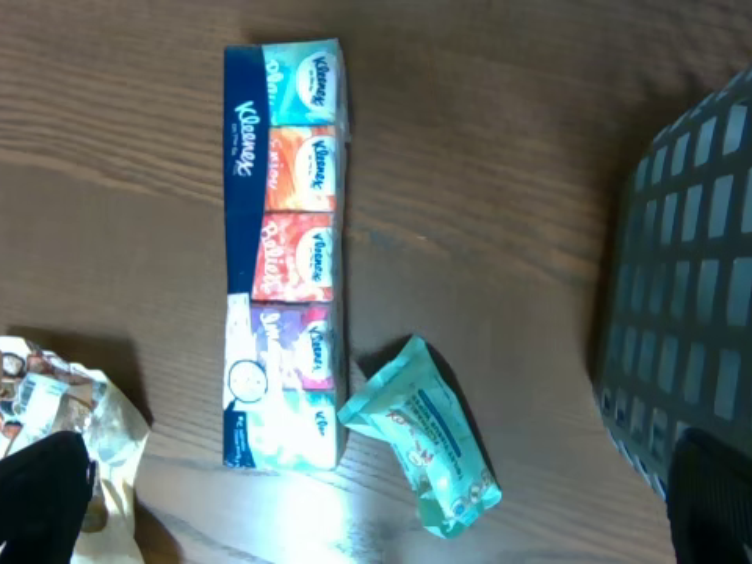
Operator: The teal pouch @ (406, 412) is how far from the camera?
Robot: 32 cm.
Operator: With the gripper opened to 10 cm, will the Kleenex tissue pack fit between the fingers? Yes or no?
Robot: Yes.
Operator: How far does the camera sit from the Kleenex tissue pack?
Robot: 31 cm.
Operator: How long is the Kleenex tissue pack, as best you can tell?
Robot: 26 cm.
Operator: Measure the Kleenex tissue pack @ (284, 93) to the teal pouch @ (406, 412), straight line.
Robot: 21 cm.
